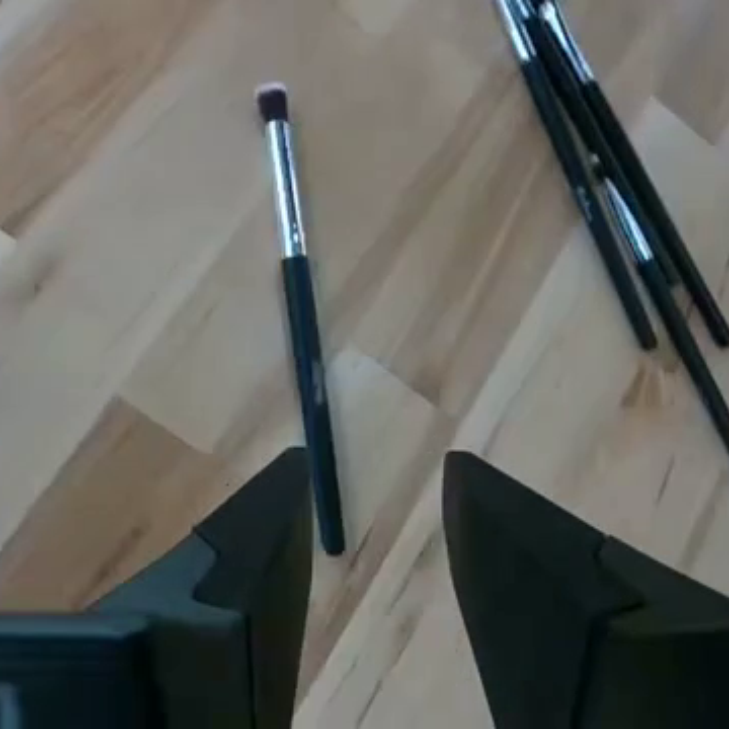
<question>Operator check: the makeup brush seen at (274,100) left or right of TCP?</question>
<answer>Left.</answer>
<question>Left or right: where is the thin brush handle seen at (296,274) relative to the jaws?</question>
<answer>Left.</answer>
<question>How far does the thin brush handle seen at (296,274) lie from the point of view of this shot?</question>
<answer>Roughly 188mm.</answer>
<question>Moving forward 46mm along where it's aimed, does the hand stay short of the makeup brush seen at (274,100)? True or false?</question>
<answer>True.</answer>
